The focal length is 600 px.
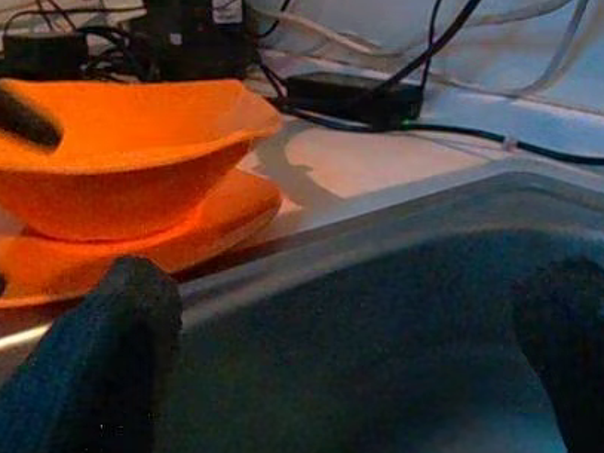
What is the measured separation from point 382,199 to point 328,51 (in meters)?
0.337

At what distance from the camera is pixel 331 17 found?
25.53 inches

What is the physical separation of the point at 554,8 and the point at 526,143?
101mm

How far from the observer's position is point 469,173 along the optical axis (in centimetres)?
43.6

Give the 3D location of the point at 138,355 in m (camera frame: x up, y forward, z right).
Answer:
(-0.017, 0.079, -0.022)

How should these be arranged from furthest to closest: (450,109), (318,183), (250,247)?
1. (450,109)
2. (318,183)
3. (250,247)

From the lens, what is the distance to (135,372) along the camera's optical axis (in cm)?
7.7

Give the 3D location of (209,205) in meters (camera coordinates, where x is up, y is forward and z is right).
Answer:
(0.011, 0.335, -0.051)

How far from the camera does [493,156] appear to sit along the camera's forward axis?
468 mm

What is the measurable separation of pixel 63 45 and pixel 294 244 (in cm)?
42.2

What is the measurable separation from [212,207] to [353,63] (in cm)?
36.3

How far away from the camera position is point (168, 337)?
0.090m

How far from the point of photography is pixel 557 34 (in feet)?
1.471

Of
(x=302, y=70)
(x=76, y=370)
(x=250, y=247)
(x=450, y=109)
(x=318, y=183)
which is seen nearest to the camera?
(x=76, y=370)

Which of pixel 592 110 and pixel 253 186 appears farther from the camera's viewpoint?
pixel 592 110

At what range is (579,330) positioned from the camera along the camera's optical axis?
8.3 cm

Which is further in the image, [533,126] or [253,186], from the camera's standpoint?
[533,126]

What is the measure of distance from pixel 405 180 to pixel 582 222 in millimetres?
121

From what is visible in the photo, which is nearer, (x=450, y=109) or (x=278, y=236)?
(x=278, y=236)

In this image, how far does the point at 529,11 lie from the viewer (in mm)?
455

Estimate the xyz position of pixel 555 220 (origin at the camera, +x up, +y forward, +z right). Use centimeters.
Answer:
(0.3, 36.4, 15.7)

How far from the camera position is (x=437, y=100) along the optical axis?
0.546 m
